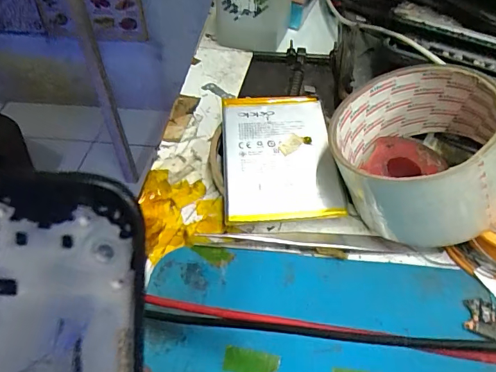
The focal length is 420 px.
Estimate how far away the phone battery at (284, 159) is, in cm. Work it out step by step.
Edges: (284, 96), (284, 220)
Actual size ≈ 7.1 cm
Size in pixels = 220 − 96 = 124 px
Depth = focal length × actual size / size in pixels = 420 × 7.1 / 124 = 24.0 cm
